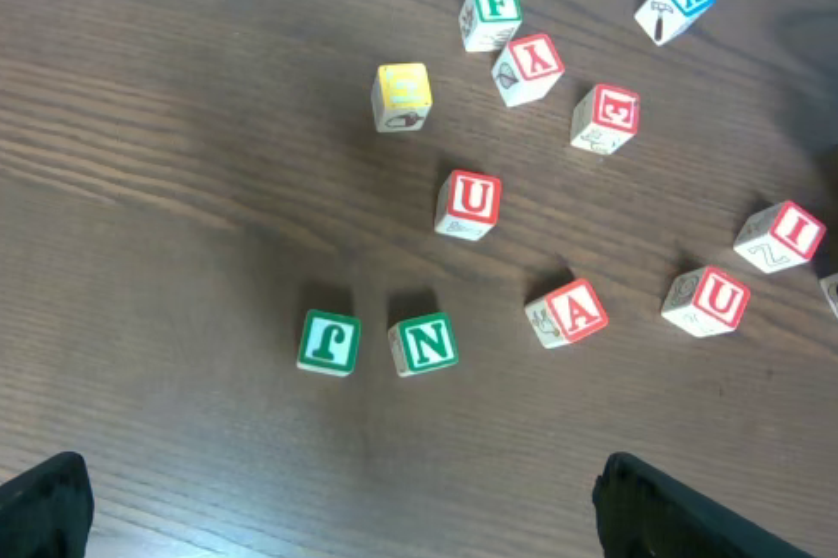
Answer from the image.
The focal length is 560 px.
**Suppose the block located at (x=778, y=237) is pushed on its right side, camera view. Does it slide toward the yellow-topped cube located at (x=400, y=97)?**
yes

**Suppose the block located at (x=778, y=237) leans over sideways onto the yellow-topped cube located at (x=400, y=97). Which side of the block located at (x=778, y=237) should be propped, left or right, camera's view?**
left

